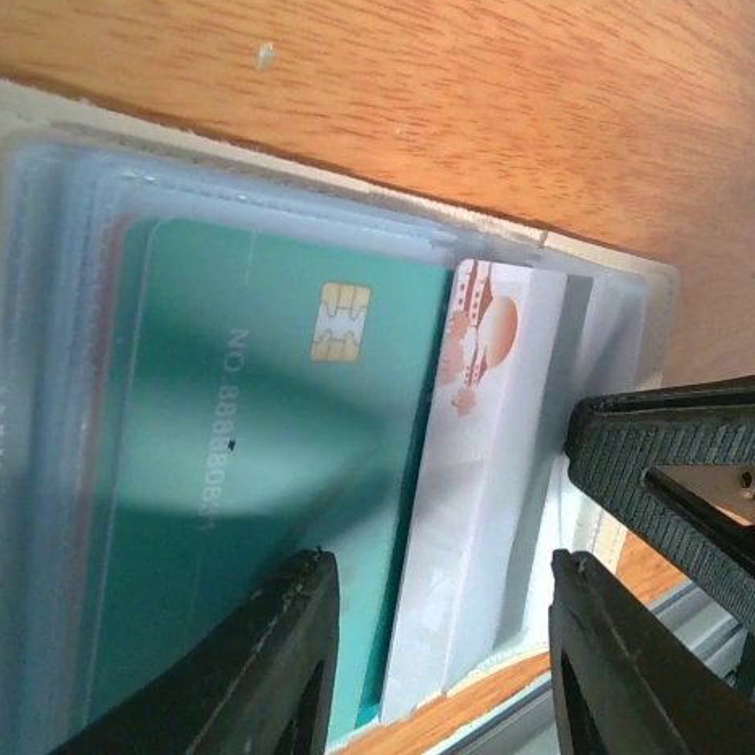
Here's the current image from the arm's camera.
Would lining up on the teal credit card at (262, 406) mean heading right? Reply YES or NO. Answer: NO
